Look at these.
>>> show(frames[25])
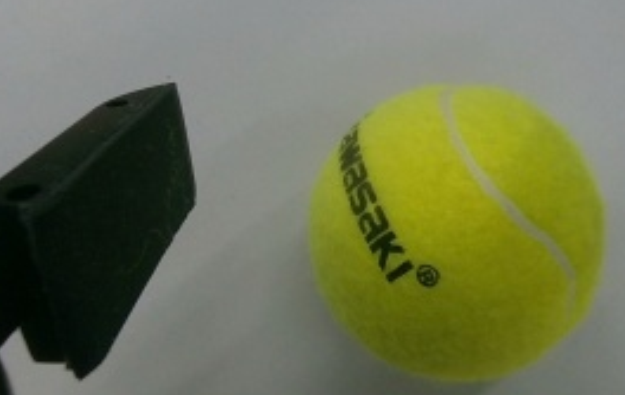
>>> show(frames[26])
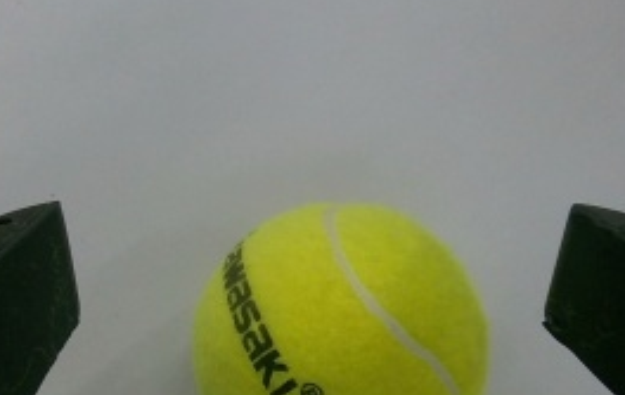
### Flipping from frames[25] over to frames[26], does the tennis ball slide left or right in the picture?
Left

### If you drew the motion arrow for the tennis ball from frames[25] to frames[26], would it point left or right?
Left

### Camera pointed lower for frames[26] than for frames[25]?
No

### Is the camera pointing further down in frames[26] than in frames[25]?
No

